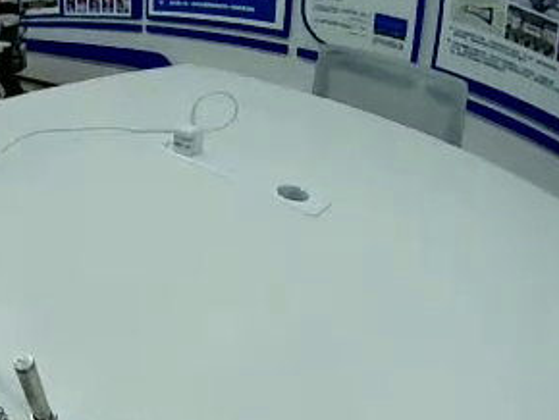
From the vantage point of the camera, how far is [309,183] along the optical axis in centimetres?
54.9

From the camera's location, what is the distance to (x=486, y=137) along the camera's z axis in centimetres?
185.3

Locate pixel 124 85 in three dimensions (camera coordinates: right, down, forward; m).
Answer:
(-0.362, -0.310, 0.910)

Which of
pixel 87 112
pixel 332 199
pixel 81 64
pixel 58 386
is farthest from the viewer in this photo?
pixel 81 64

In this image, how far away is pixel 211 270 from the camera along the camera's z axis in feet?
1.15

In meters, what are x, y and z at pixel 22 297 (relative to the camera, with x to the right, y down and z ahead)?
(-0.198, 0.069, 0.267)

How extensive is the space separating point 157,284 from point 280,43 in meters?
2.23

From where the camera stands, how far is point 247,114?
31.46 inches

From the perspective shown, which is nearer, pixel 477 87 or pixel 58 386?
pixel 58 386

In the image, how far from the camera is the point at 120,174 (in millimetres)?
481

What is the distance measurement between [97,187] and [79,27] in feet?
11.49

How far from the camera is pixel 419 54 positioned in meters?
1.90

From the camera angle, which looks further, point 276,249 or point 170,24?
point 170,24

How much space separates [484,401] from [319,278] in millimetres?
189

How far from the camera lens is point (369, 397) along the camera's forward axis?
261 millimetres

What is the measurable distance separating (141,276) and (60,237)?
99 millimetres

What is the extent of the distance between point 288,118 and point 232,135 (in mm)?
194

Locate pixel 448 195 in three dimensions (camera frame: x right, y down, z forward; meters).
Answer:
(0.281, -0.027, 0.631)

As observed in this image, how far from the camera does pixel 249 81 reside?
1.11 m

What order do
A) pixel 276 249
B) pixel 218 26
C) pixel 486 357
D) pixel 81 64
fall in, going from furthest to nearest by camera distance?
pixel 81 64, pixel 218 26, pixel 276 249, pixel 486 357

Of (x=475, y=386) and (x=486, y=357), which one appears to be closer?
(x=475, y=386)

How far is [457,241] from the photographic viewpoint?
1.629 ft

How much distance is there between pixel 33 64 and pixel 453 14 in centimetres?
418.0
